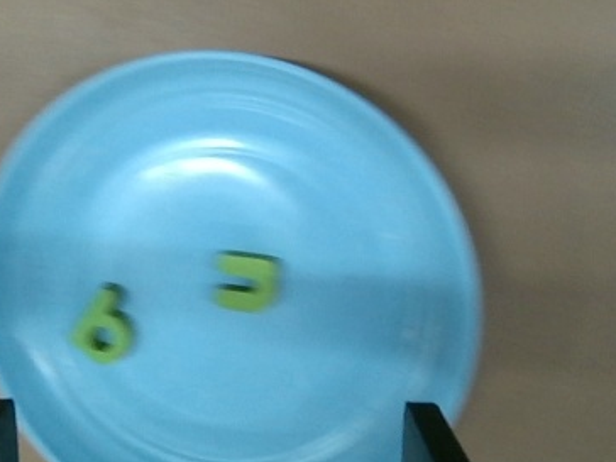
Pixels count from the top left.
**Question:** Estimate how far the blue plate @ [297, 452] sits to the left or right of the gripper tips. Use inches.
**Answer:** 1.2 in to the right

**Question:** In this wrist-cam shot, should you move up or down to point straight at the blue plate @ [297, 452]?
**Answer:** down

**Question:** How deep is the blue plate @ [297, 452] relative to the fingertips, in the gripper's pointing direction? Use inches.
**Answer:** 4.1 in

